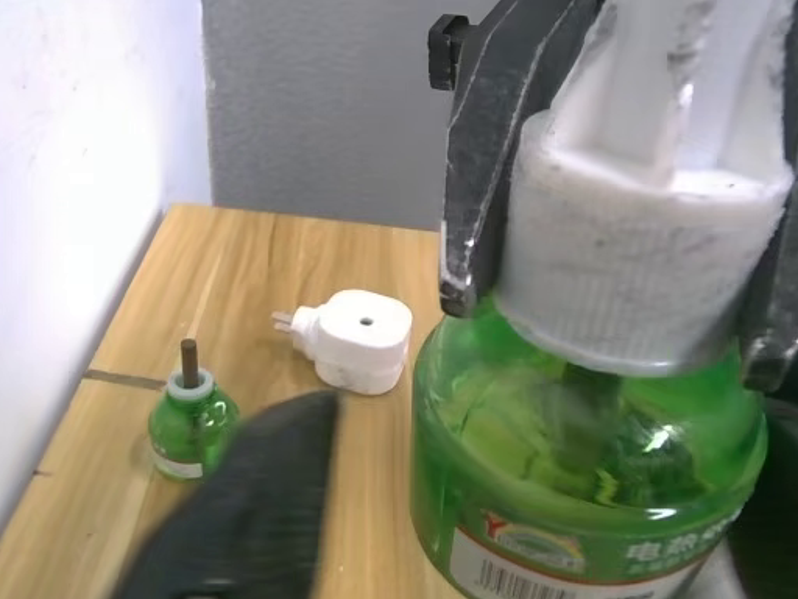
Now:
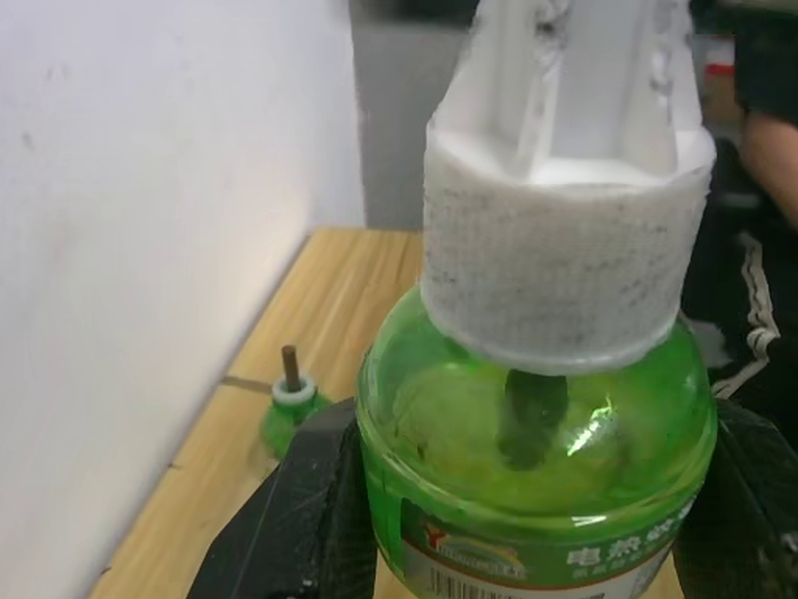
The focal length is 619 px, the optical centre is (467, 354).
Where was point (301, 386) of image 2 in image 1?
[199, 381]
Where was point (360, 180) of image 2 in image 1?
[209, 152]
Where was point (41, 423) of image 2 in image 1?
out of view
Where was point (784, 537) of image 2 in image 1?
on the gripper
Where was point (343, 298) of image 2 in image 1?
[213, 283]
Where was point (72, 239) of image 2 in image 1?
out of view
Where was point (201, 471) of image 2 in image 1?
[77, 477]
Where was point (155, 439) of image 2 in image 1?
[15, 444]
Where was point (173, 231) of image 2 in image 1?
[30, 209]
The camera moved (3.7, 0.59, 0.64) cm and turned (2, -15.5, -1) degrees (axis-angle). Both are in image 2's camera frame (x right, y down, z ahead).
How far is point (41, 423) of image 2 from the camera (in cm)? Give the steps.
Same point in image 1: out of view, so can't triangulate
Depth ≈ 24.7 cm
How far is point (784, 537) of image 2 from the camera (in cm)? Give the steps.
Same point in image 1: it moves with the camera, so can't triangulate
Depth ≈ 5.9 cm
